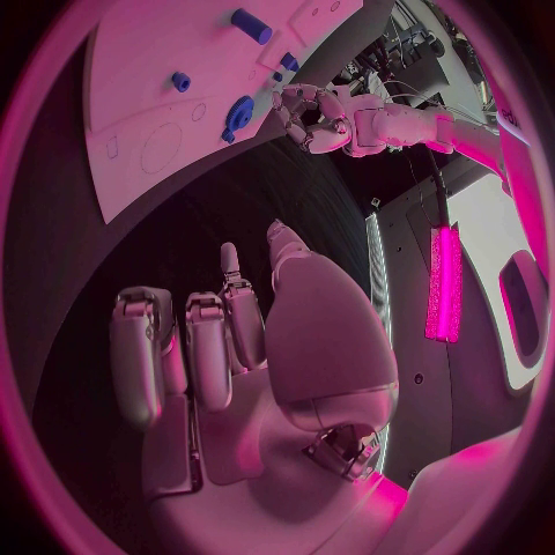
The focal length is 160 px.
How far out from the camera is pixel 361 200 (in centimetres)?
223.9

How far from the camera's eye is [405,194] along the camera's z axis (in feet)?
6.569

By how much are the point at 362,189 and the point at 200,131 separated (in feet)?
8.935

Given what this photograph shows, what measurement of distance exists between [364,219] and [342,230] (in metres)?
1.220

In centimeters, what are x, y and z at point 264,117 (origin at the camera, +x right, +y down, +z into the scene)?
(-2.2, -31.9, 31.1)

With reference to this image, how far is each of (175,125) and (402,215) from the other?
281.1cm

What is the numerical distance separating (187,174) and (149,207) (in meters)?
0.095

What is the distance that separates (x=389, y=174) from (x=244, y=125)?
2.927 m

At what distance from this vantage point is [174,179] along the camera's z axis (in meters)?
0.234

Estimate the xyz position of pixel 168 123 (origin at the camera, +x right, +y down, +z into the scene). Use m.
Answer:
(-0.118, -0.139, 0.119)

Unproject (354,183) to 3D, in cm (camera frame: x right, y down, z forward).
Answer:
(131.6, -121.8, 215.8)

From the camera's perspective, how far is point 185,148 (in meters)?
0.180

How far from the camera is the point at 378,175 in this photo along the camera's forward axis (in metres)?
2.041

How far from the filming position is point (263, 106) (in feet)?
0.871

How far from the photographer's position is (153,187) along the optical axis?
19.4 cm

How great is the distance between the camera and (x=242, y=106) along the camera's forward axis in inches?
7.75

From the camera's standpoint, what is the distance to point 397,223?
188.0 centimetres

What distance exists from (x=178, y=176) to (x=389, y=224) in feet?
8.875
